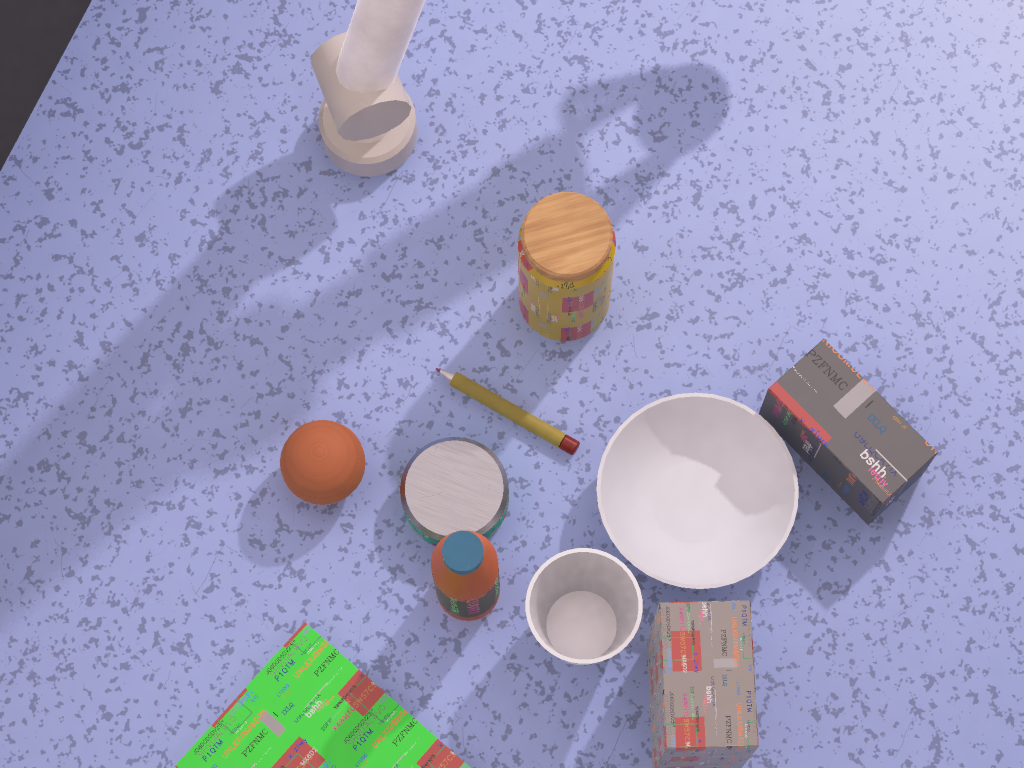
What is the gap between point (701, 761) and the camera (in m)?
1.557

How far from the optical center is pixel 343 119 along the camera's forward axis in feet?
5.491

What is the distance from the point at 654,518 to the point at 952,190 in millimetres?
376

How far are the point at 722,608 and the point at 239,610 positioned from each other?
0.400m

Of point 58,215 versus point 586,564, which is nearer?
point 586,564

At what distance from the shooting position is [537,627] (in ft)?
5.284

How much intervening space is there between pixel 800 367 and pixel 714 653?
0.268 metres

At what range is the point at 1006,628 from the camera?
167.0 cm

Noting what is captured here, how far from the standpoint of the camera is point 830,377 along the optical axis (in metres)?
1.654

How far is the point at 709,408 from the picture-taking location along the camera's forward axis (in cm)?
168.8

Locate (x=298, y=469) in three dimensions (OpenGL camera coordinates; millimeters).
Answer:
(-164, -66, -1650)

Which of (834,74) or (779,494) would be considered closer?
(779,494)

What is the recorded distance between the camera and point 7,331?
174.7 cm

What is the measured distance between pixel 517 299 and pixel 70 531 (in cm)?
40.4

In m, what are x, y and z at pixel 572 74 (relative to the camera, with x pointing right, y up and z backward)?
(0.051, 0.261, -1.809)

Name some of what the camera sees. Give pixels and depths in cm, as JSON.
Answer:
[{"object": "bottle", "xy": [466, 575], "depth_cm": 156.0}, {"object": "ball", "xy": [322, 462], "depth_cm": 164.5}]

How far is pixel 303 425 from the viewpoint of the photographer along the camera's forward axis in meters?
1.672
